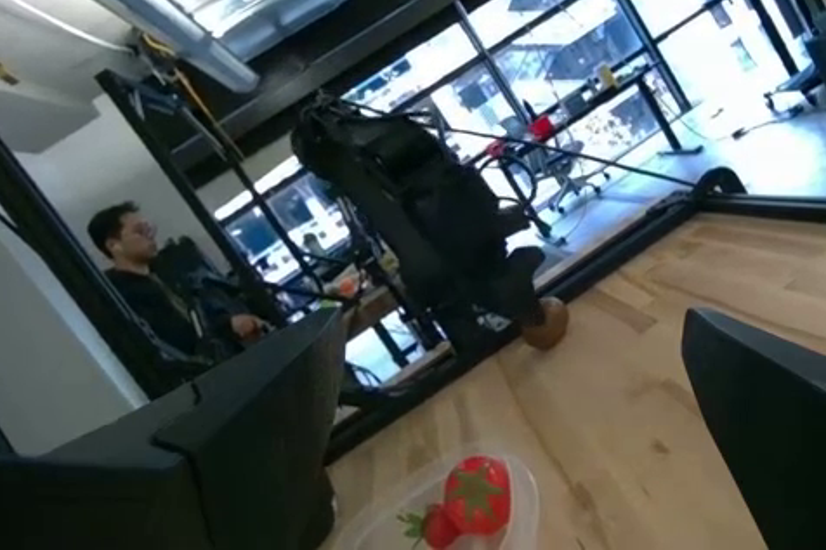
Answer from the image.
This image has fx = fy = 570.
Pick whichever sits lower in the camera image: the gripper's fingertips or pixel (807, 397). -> pixel (807, 397)
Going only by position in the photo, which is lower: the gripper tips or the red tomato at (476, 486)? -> the red tomato at (476, 486)
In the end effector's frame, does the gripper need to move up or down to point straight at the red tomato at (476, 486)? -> down
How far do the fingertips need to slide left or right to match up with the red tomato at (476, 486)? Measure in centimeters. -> 1.1 centimeters to the left
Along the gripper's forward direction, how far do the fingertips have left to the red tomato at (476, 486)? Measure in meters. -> 0.223 meters
